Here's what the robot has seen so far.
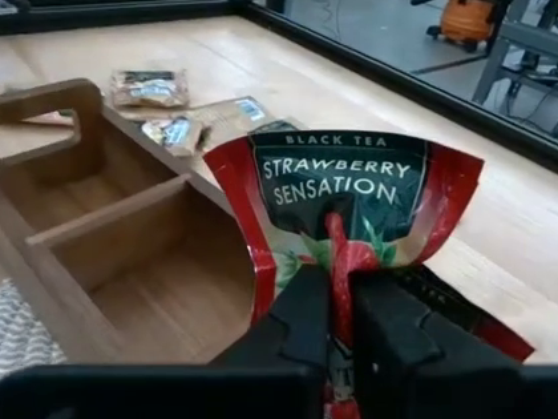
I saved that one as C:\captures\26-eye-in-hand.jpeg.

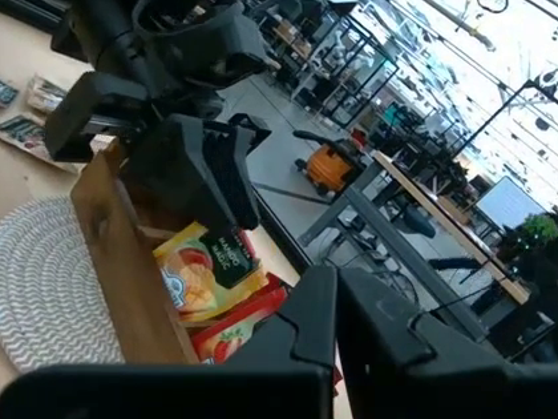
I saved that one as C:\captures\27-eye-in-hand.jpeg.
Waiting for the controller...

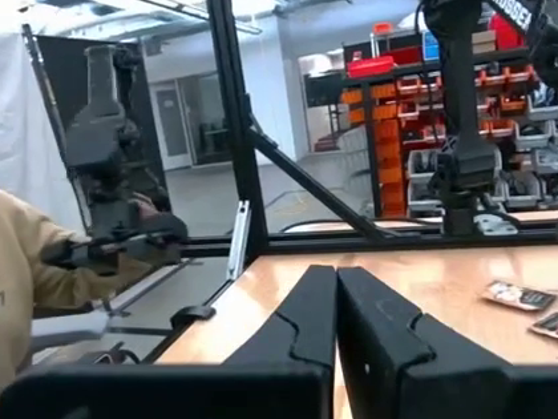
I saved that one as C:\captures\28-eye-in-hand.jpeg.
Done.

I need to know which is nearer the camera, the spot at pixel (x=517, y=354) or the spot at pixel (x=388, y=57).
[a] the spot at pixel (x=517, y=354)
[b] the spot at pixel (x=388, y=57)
[a] the spot at pixel (x=517, y=354)
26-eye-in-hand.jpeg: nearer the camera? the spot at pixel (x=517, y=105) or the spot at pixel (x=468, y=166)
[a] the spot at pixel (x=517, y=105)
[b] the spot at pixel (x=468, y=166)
[b] the spot at pixel (x=468, y=166)
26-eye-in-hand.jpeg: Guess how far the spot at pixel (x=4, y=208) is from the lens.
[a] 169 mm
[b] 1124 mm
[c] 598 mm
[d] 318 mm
[a] 169 mm
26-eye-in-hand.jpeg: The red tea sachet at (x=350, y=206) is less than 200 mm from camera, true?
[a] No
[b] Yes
[b] Yes
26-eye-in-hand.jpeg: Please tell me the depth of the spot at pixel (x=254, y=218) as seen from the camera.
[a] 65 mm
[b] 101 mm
[b] 101 mm
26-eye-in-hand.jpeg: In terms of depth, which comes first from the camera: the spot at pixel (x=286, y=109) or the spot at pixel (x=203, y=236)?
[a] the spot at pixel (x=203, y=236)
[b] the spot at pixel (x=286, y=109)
[a] the spot at pixel (x=203, y=236)
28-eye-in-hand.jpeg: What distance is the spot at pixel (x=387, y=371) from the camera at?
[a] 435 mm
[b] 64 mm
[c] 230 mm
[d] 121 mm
[b] 64 mm
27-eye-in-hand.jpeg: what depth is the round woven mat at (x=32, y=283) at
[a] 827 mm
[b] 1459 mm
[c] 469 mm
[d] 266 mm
[d] 266 mm
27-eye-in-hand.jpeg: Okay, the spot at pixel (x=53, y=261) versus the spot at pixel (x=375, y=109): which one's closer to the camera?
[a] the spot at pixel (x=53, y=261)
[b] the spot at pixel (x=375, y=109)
[a] the spot at pixel (x=53, y=261)
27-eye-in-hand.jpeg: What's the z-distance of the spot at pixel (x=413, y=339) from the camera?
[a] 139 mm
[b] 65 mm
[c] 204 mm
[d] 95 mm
[b] 65 mm
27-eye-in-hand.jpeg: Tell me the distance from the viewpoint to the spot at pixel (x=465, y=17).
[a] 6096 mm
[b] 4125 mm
[b] 4125 mm
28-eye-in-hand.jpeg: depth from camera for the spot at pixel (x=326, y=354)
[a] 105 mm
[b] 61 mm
[b] 61 mm
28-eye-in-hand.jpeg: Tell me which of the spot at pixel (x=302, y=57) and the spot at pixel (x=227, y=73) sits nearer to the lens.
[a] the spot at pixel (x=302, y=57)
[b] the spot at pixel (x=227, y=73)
[b] the spot at pixel (x=227, y=73)
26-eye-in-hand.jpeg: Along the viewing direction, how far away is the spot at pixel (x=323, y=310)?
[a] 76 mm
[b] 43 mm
[a] 76 mm
